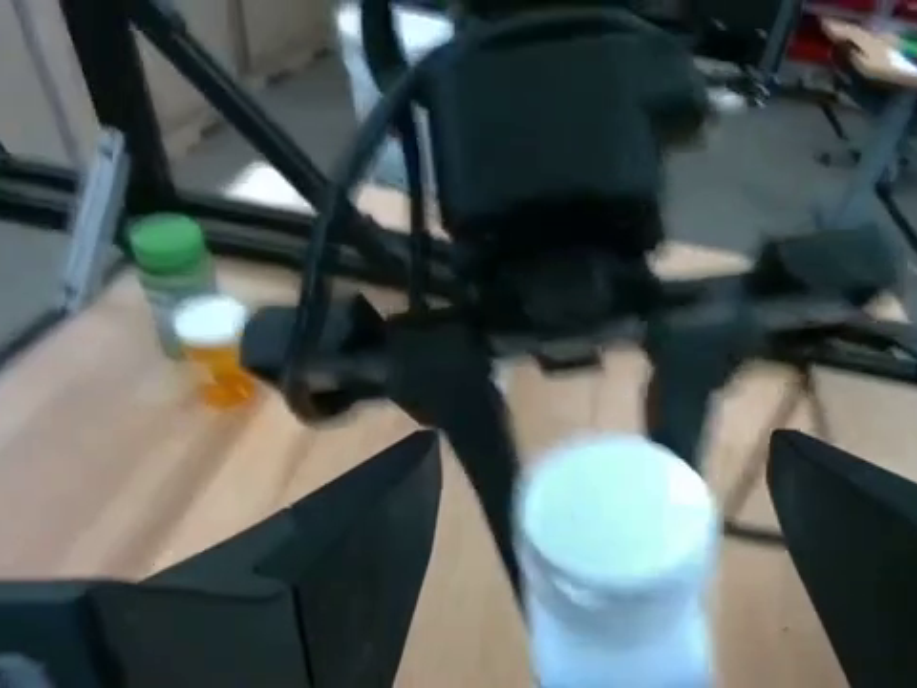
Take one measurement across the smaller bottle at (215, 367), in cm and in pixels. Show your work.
Real size: about 7.7 cm
Endpoints: (208, 297), (219, 407)
Size in the image = sqrt((219 - 208)^2 + (407 - 297)^2) = 111 px
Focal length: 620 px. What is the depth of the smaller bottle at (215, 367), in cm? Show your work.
Depth = focal length * real size / size in the image = 620 * 7.7 / 111 = 43.0 cm
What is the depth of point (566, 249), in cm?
16.6
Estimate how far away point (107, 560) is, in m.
0.34
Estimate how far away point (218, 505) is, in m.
0.38
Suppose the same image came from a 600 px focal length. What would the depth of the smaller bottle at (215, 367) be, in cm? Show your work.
Depth = focal length * real size / size in the image = 600 * 7.7 / 111 = 41.6 cm
